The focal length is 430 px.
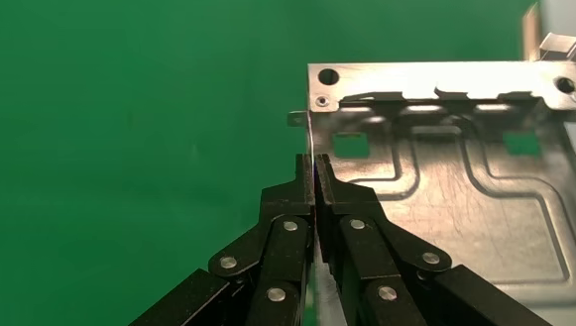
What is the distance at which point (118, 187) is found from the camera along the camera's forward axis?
27.6 centimetres

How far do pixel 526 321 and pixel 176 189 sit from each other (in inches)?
9.17

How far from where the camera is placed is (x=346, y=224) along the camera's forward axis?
0.11m

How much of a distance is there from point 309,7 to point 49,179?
217 millimetres

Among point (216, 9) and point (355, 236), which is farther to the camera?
point (216, 9)

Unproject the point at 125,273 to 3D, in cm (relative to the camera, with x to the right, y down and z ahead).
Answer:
(-10.0, 6.8, 26.4)

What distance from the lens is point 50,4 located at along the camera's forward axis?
0.974 ft

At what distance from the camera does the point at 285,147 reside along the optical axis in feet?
0.98

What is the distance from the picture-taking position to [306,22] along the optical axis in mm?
324

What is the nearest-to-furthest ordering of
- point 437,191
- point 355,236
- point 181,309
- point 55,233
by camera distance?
point 181,309 → point 355,236 → point 437,191 → point 55,233

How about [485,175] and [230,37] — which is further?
[230,37]

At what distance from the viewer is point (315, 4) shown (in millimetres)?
328

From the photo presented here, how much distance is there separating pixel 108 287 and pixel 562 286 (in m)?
0.24

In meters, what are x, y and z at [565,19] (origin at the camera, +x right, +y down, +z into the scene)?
(0.237, -0.123, 0.364)

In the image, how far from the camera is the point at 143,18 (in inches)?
11.99

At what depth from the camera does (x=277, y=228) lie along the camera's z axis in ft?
0.37

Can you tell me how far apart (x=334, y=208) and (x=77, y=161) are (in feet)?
0.70

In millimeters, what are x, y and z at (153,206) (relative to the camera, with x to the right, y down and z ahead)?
(-86, 28, 276)

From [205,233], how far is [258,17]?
16.1cm

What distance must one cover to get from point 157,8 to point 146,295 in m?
0.20

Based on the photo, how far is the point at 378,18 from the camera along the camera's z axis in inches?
13.13

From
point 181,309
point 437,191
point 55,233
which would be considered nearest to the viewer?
point 181,309

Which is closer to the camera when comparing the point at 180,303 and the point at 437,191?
the point at 180,303
